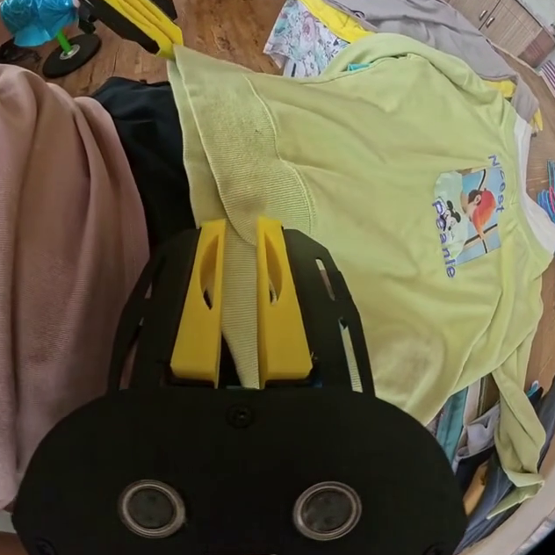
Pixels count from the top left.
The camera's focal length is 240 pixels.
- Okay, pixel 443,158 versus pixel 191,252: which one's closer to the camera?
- pixel 191,252
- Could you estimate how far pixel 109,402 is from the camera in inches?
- 1.8 inches
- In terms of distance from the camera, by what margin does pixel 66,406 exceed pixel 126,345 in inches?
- 1.2 inches
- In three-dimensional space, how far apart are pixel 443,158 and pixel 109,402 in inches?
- 18.1 inches
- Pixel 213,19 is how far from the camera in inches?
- 36.9 inches
